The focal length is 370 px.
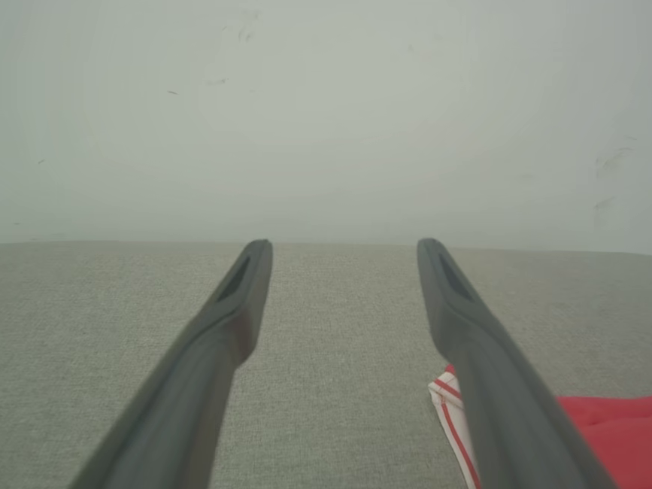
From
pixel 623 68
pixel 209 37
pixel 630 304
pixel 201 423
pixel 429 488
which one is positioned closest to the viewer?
pixel 201 423

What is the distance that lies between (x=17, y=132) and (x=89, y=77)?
0.479 feet

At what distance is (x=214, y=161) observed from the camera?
24.21 inches

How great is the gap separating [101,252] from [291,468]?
1.152 feet

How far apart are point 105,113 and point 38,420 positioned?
474mm

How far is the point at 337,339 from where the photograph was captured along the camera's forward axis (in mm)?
321

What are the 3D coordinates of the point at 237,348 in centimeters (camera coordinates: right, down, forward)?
(-1.9, 2.2, 8.3)

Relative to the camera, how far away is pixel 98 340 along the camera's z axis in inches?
12.01

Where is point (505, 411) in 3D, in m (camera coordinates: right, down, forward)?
(0.030, 0.028, 0.061)

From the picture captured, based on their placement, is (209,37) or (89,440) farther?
(209,37)

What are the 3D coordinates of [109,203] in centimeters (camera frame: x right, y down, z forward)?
(-35.7, -6.9, 63.5)

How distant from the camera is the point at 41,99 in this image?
0.551m

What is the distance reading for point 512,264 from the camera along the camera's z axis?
486 mm

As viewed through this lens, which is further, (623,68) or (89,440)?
(623,68)

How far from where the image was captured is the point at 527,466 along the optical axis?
0.177 ft

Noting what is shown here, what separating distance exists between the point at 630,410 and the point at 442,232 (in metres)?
0.493

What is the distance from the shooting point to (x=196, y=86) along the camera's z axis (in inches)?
22.05

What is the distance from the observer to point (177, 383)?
0.067 meters

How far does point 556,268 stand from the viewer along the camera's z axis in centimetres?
48.1

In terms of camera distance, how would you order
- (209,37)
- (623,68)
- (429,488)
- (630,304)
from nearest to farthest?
1. (429,488)
2. (630,304)
3. (209,37)
4. (623,68)

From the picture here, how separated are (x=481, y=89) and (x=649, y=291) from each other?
0.399 meters

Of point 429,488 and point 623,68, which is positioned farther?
point 623,68

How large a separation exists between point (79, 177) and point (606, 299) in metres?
0.773
